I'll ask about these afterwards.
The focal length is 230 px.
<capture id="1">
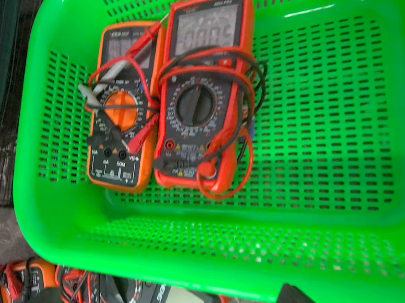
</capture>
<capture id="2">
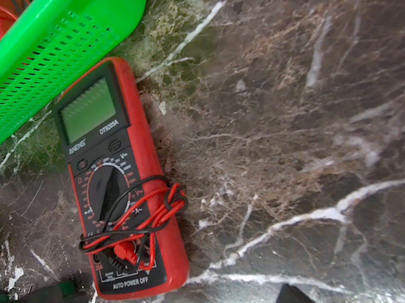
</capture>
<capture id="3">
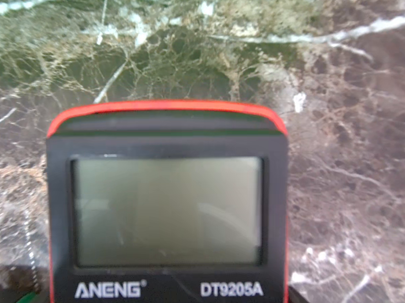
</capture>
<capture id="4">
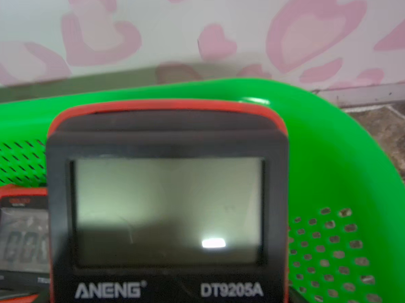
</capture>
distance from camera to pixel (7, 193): 14.2 cm
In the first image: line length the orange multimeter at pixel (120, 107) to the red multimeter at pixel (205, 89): 8.9 cm
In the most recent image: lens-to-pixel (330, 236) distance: 13.7 cm
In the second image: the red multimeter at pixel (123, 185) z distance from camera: 17.6 cm
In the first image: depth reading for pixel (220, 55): 20.7 cm
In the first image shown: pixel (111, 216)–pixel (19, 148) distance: 11.4 cm
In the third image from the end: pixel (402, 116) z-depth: 15.5 cm
